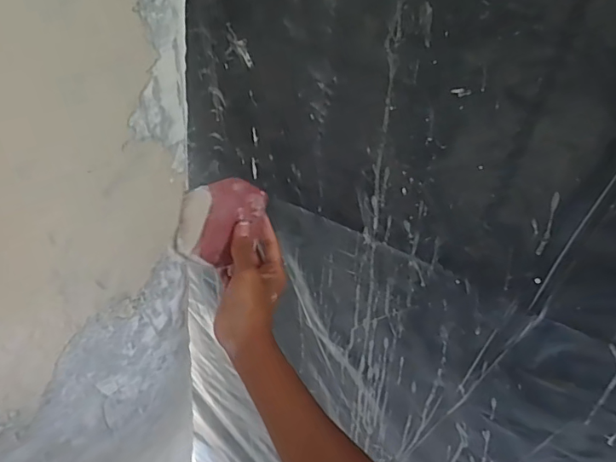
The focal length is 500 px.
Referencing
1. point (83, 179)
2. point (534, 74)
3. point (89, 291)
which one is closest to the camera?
point (534, 74)

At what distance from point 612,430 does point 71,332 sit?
51.5 centimetres

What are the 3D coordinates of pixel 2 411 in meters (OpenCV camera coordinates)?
(-0.243, 0.144, 0.401)

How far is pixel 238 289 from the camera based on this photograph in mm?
504

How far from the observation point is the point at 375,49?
1.347 feet

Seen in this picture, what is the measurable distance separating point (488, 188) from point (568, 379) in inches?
8.58

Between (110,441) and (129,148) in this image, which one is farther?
(110,441)

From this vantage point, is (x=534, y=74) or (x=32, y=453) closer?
(x=534, y=74)

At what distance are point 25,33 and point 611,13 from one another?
368 mm

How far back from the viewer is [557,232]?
0.403m

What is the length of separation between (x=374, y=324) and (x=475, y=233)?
0.698 feet

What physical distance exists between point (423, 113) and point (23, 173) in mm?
306

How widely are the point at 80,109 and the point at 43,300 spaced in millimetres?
153

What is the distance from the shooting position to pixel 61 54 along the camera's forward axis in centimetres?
33.8

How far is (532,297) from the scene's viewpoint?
449 millimetres

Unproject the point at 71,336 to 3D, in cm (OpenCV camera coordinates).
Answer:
(-20.5, 9.1, 43.5)

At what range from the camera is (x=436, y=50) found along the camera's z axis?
1.248 ft

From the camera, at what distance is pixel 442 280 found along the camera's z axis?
19.92 inches

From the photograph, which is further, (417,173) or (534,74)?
(417,173)

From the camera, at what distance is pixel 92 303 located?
1.451 feet

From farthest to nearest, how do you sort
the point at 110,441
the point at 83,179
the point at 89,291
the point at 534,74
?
the point at 110,441
the point at 89,291
the point at 83,179
the point at 534,74

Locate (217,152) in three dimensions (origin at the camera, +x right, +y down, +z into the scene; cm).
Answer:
(-10.3, -9.0, 57.2)

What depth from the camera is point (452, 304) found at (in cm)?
51.5
